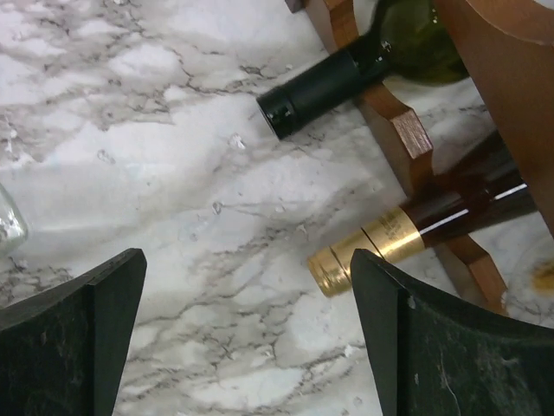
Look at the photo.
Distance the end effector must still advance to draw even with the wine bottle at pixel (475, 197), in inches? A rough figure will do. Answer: 2 in
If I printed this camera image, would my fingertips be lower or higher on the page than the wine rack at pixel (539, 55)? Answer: Lower
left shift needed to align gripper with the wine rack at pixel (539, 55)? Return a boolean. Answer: False
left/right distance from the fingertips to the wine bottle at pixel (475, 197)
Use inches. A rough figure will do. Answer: Right 5 in
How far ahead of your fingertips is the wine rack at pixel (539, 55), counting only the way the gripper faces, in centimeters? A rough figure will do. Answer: 2 cm
